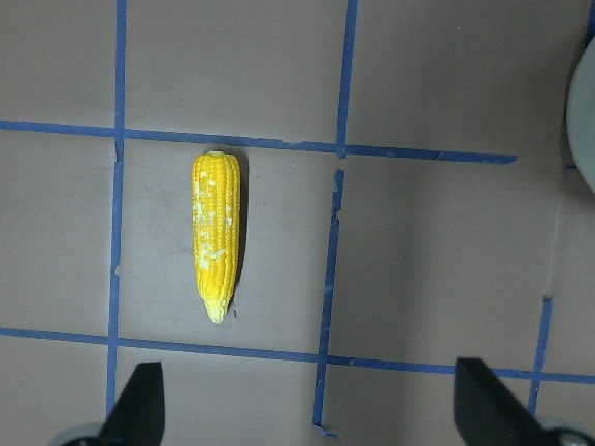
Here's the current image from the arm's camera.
What width must the gripper clear to close on the corn? Roughly is fine. Answer: Just about 47 mm.
